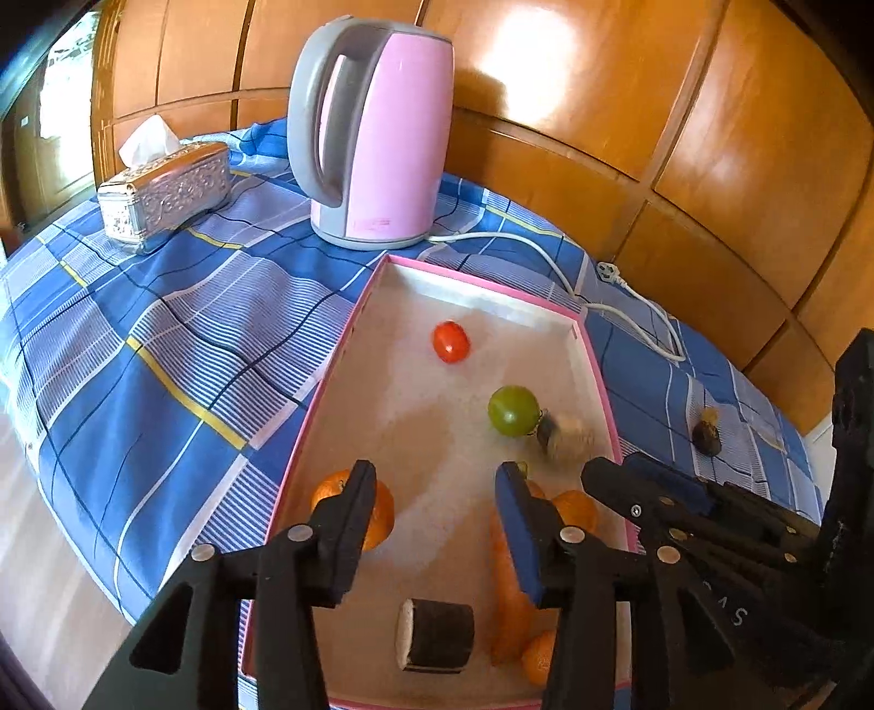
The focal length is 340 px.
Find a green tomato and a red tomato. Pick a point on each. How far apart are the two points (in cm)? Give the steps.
Green tomato: pixel (514, 411), depth ≈ 19.8 cm
Red tomato: pixel (451, 342), depth ≈ 23.1 cm
Offset across the image ≈ 5.8 cm
Depth offset = 23.1 - 19.8 = 3.3 cm
Straight-line distance = sqrt(offset across the image^2 + depth offset^2) = sqrt(5.8^2 + 3.3^2) = 6.7 cm
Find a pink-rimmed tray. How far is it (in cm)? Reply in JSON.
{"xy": [328, 383], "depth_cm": 18.1}
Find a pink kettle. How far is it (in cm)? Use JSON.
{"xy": [377, 131], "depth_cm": 23.2}
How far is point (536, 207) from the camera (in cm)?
43.7
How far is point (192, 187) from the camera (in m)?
0.281
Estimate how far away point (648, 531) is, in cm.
9.3
